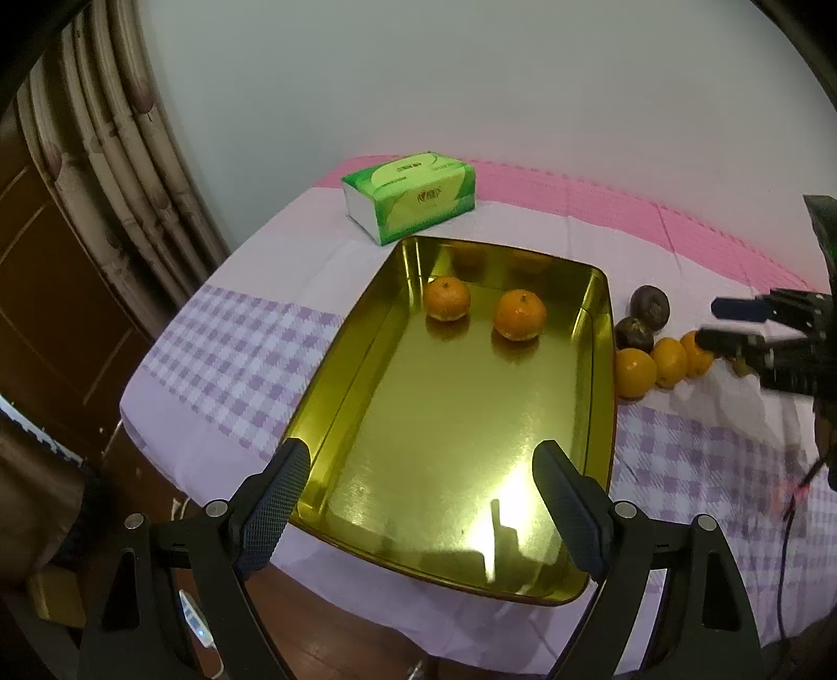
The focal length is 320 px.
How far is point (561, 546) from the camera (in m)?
0.155
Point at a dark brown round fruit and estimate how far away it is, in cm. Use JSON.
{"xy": [649, 303], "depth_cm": 22.7}
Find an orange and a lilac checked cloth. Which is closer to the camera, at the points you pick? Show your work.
Orange: pixel (518, 313), depth ≈ 22.5 cm
Lilac checked cloth: pixel (239, 357), depth ≈ 26.7 cm
Depths: 22.5 < 26.7
Answer: orange
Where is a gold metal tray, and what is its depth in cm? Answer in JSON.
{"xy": [422, 421], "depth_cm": 21.6}
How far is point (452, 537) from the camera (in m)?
0.168
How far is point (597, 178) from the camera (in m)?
0.402
